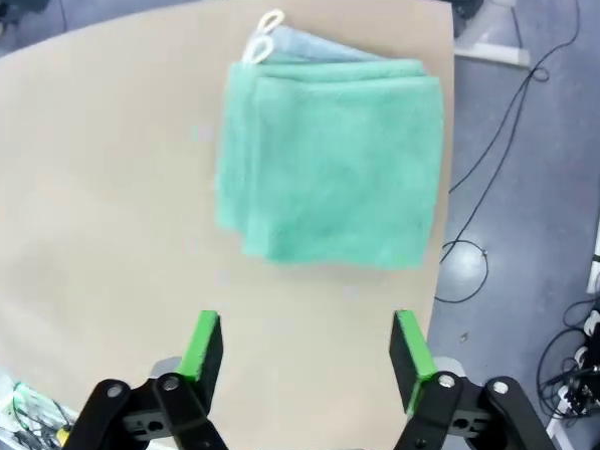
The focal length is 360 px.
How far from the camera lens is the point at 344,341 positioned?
0.37 metres

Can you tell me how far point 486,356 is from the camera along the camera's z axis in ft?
4.05

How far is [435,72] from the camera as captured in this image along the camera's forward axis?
1.003 ft

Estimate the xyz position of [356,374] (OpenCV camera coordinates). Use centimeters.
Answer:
(6.3, 16.6, 37.9)

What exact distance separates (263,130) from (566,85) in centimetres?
129.3

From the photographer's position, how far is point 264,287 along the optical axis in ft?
1.24

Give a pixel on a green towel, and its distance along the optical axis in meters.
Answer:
[330, 157], 0.287 meters

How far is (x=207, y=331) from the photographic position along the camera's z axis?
0.12 meters

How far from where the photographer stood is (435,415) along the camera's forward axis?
0.08 m

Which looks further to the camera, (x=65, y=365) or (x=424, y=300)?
(x=65, y=365)

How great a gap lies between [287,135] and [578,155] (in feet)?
4.20

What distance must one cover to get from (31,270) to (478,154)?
4.129 feet

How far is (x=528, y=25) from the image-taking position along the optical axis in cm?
98.6

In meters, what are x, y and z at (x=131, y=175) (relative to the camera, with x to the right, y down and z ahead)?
(-0.191, -0.057, 0.380)

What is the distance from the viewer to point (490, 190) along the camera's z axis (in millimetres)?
1134

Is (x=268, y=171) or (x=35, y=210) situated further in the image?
(x=35, y=210)

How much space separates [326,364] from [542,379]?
4.552 ft

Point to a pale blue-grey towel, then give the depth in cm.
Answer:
(310,43), 30.5 cm

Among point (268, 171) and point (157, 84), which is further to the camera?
point (157, 84)
